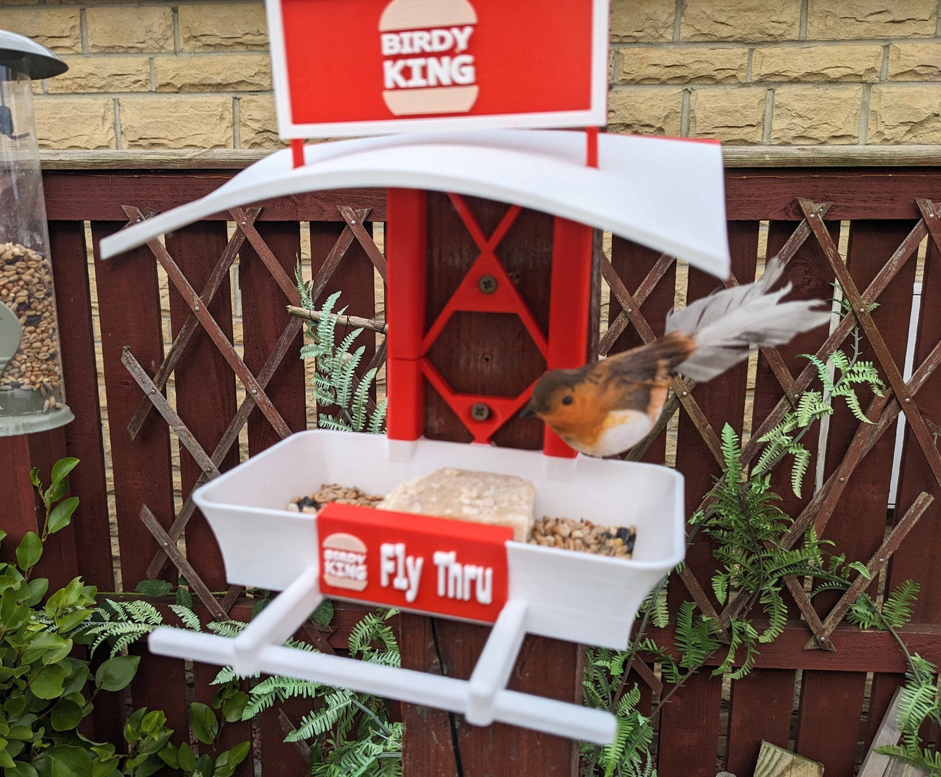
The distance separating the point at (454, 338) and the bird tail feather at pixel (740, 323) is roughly 5 inches.
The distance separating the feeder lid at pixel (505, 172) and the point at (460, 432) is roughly 7 inches.
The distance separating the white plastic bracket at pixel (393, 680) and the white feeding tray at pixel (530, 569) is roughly 3 inches.
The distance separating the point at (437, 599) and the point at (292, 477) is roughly 4 inches.
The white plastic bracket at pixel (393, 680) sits 15 inches from the camera.
